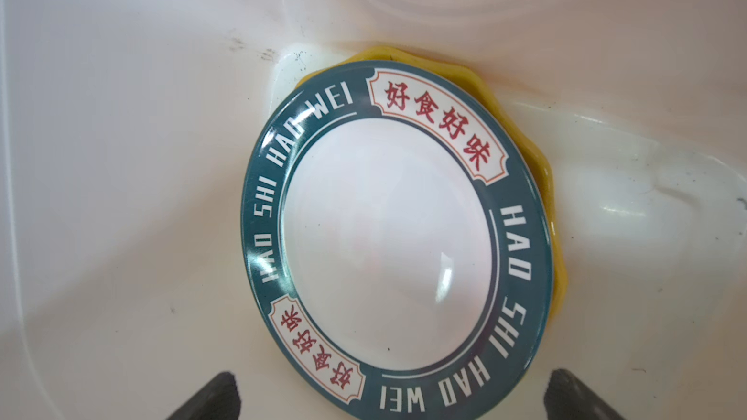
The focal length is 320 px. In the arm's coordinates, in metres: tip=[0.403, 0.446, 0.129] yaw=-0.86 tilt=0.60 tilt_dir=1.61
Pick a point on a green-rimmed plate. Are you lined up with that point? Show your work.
Green-rimmed plate: pixel (394, 250)
Spot straight below the gripper: (457, 298)
Offset right in the image: about -0.034 m
Offset up in the image: about 0.019 m
Image right, in the arm's axes = (cos(yaw), sin(yaw)) = (cos(-0.86), sin(-0.86)) = (0.652, -0.758)
Image up, in the arm's axes = (-sin(yaw), cos(yaw)) = (0.758, 0.652)
Move = offset right * image right + offset up * image up = -0.034 * (0.652, -0.758) + 0.019 * (0.758, 0.652) = (-0.008, 0.038) m
Target = tip + move = (0.403, 0.446) + (-0.008, 0.038) = (0.395, 0.484) m
Distance to move = sqrt((-0.008)^2 + 0.038^2) = 0.039 m
Lined up (within 0.02 m)? 0.039 >= 0.02, so no
